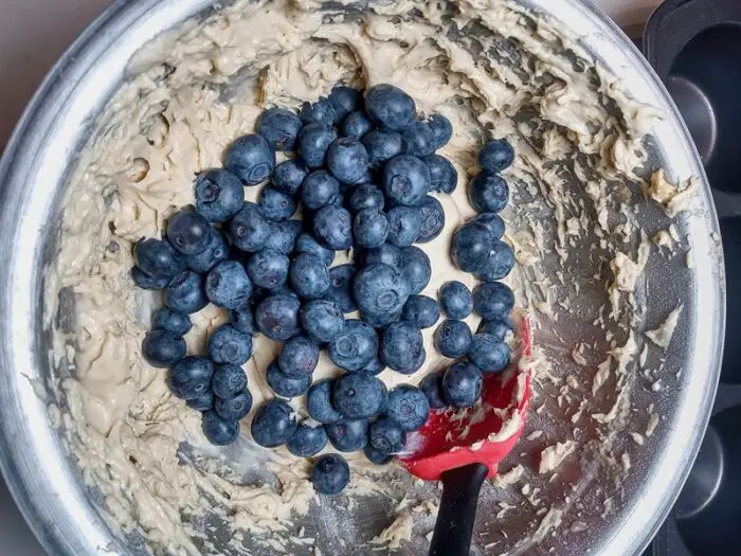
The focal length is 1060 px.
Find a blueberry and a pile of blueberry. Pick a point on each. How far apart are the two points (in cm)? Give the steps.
Blueberry: pixel (380, 289), depth ≈ 31.3 cm
Pile of blueberry: pixel (312, 298), depth ≈ 31.8 cm
Gap across the image ≈ 2.1 cm
Depth gap = 31.8 − 31.3 = 0.5 cm
Distance = √(gap across the image² + depth gap²) = √(2.1² + 0.5²) = 2.2 cm
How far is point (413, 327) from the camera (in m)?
0.328
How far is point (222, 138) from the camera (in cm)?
31.5
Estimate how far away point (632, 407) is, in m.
0.313
